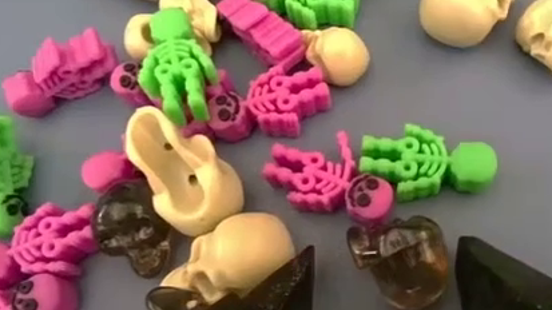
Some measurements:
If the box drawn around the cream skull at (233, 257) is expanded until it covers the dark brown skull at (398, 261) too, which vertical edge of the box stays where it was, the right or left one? left
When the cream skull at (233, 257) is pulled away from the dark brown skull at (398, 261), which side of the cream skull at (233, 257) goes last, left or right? right
